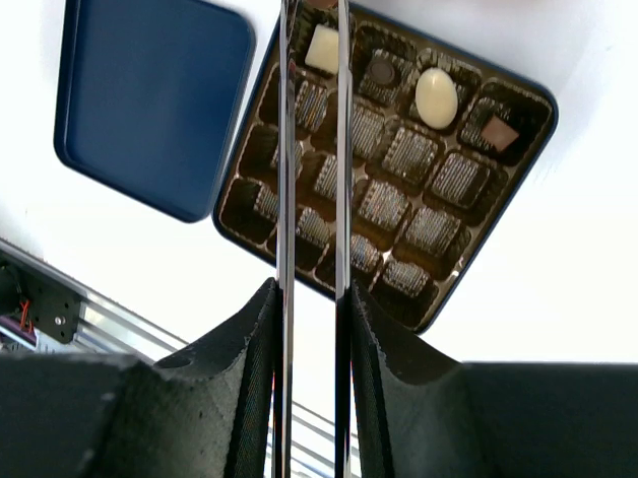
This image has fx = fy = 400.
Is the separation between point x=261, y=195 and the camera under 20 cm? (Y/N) N
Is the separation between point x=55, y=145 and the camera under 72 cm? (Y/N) Y
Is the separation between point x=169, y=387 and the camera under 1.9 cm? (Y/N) N
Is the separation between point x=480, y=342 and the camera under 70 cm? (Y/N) Y
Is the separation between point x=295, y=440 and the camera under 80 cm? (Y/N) Y
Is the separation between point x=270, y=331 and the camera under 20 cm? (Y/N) Y
